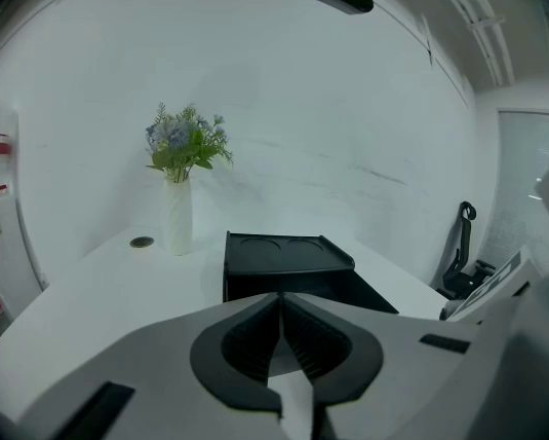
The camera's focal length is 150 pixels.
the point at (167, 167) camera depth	24.7cm.
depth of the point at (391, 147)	53.4cm.
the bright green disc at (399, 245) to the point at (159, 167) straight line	No bright green disc in view.
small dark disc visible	1.
